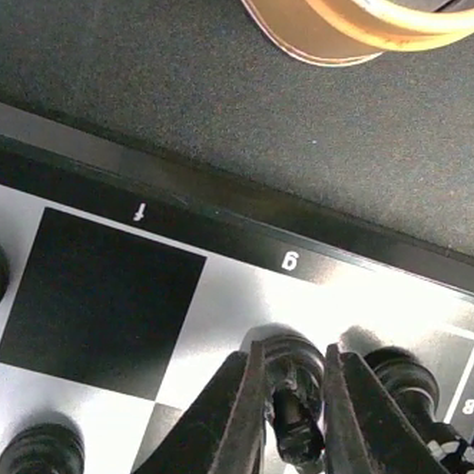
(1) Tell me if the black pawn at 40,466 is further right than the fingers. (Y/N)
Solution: N
